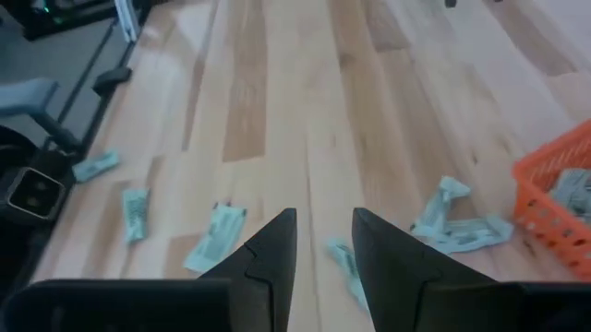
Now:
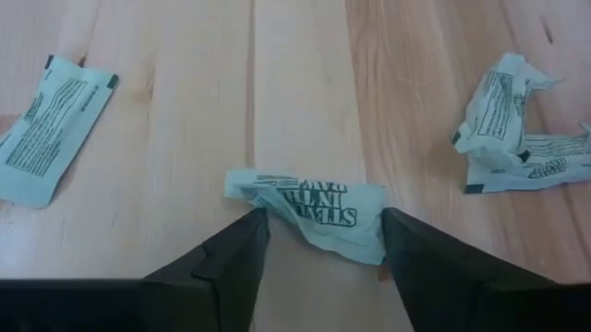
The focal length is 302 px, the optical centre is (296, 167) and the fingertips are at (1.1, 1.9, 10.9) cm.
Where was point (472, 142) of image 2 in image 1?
[419, 229]
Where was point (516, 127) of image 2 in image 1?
[440, 219]
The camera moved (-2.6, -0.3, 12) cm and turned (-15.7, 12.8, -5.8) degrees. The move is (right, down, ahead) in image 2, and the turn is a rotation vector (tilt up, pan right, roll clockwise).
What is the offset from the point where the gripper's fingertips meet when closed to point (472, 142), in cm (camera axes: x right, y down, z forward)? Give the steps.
In image 1: (419, 229)
Lens distortion: small
With the camera's turn undone = (419, 229) rotated by (15.7, -12.8, 5.8) degrees = (342, 152)
Parallax in x = 342 - 472 = -130 px
Pixels from centre = 342 - 296 = 46 px
Depth = (focal length · move right - pixels from centre · move ahead) / parallax = (302 · (-2.6) - 46 · 12) / (-130) = (-785.2 - 552) / (-130) = -1337.2 / (-130) = 10.3 cm
Right of the camera = (x - centre x) · depth / focal length = (472 - 296) · 10.3 / 302 = 6.0 cm
Down from the camera = (y - centre y) · depth / focal length = (142 - 167) · 10.3 / 302 = -0.9 cm
Offset = (right, down, depth) - fingertips = (6.0, -0.9, 10.3) - (1.1, 1.9, 10.9) = (4.9, -2.8, -0.6) cm
Would closing now pinch that exact spot? no
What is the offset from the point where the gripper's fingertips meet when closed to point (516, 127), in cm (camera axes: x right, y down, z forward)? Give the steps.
In image 1: (440, 219)
Lens distortion: small
With the camera's turn undone = (440, 219) rotated by (15.7, -12.8, 5.8) degrees = (361, 145)
Parallax in x = 361 - 516 = -155 px
Pixels from centre = 361 - 296 = 65 px
Depth = (focal length · move right - pixels from centre · move ahead) / parallax = (302 · (-2.6) - 65 · 12) / (-155) = (-785.2 - 780) / (-155) = -1565.2 / (-155) = 10.1 cm
Right of the camera ≈ 7.5 cm
Down from the camera ≈ -1.4 cm
Offset = (right, down, depth) - fingertips = (7.5, -1.4, 10.1) - (1.1, 1.9, 10.9) = (6.4, -3.3, -0.8) cm
Would closing now pinch that exact spot? no
